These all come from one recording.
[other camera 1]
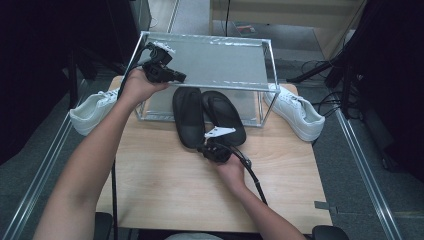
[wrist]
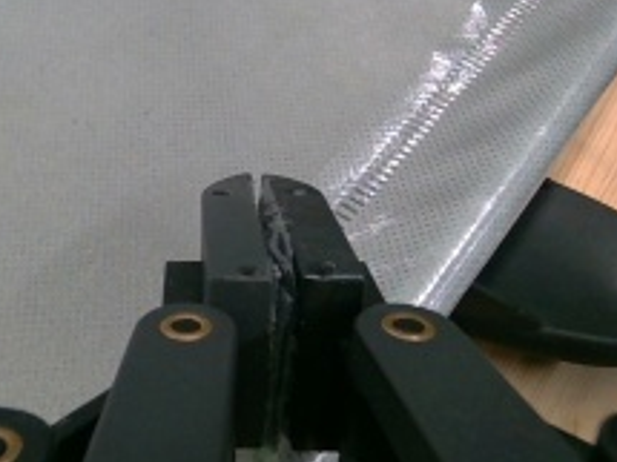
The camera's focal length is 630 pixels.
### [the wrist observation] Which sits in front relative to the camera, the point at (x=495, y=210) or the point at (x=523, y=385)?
point at (x=495, y=210)

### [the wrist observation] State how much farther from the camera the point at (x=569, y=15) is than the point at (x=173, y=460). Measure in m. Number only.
0.101

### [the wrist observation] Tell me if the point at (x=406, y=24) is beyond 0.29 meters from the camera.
No.

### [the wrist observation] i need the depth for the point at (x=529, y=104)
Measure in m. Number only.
0.140

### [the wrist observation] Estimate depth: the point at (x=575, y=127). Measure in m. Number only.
0.139

